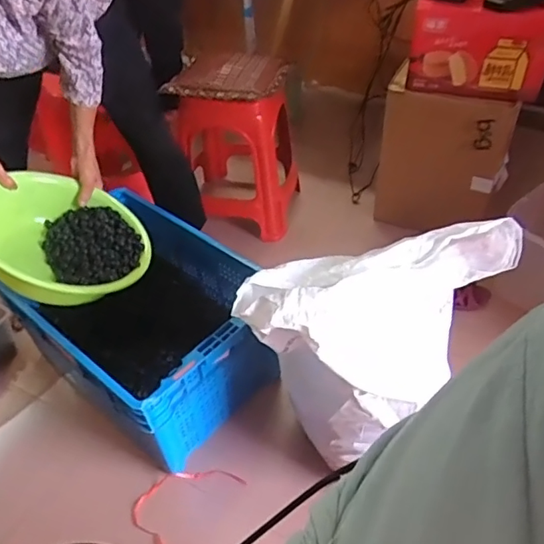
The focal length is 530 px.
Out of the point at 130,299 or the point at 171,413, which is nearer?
the point at 171,413

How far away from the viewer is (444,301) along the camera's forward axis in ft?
3.13

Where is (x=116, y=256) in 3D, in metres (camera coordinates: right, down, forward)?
(-0.319, -0.032, 1.108)

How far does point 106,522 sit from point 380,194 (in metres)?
1.33

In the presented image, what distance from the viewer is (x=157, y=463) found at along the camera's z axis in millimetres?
1136

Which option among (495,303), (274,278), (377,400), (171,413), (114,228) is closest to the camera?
(274,278)

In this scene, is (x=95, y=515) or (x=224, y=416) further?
(x=224, y=416)

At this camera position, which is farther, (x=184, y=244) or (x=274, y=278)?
(x=184, y=244)

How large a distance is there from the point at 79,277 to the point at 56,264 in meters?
0.07

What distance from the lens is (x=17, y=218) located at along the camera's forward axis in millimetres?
1130

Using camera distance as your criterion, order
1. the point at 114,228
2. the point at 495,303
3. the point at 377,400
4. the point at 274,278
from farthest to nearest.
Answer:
the point at 495,303 → the point at 114,228 → the point at 377,400 → the point at 274,278

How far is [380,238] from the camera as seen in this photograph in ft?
5.73

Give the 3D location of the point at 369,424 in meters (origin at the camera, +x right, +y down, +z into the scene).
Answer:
(0.170, 0.265, 0.909)

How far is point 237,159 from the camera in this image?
189.5 centimetres

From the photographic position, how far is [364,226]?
1.73 metres

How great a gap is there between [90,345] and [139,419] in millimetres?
310

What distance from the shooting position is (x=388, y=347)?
80.7cm

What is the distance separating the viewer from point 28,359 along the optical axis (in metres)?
1.36

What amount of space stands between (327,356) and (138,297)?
0.57 m

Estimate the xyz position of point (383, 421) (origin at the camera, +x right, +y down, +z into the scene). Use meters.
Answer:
(0.189, 0.253, 0.885)

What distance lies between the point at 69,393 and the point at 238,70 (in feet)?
3.17

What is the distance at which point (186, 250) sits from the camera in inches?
48.71
